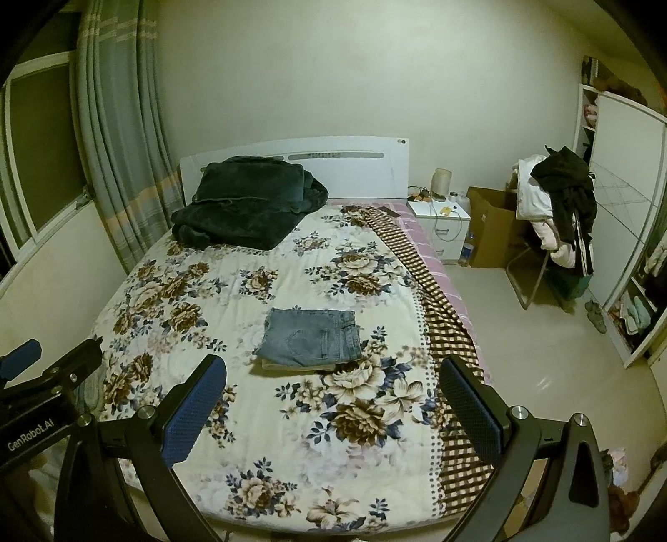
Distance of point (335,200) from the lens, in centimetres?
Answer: Roughly 205.8 centimetres from the viewpoint.
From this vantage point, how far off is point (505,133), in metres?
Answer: It's roughly 1.629 metres from the lens.
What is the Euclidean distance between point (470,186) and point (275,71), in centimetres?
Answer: My estimate is 199.7 centimetres.
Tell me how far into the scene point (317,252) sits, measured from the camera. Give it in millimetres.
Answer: That's 1469 millimetres.
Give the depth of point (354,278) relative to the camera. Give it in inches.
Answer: About 50.4 inches.
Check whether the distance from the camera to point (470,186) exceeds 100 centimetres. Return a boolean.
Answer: true
